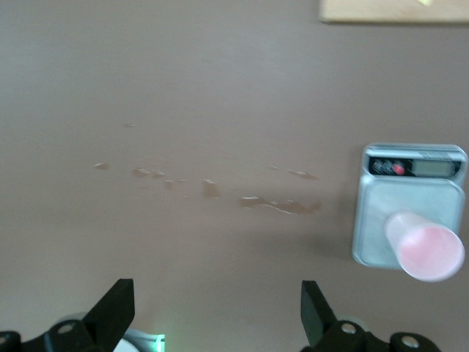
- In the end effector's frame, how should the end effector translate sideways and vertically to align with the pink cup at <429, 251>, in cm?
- It's 24.9 centimetres right and 4.3 centimetres down in the gripper's frame.
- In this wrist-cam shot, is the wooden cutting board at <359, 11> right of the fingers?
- Yes.
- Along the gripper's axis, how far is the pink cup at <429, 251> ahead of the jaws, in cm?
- The pink cup at <429, 251>: 18.3 centimetres.
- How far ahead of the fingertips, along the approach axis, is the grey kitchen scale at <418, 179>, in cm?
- Around 27.2 centimetres forward.
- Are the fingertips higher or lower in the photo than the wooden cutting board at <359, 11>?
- In the photo, the fingertips appear lower than the wooden cutting board at <359, 11>.
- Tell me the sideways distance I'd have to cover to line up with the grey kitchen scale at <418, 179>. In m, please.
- Best guess: 0.287 metres right.
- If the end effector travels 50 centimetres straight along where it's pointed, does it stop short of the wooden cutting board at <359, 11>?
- No.
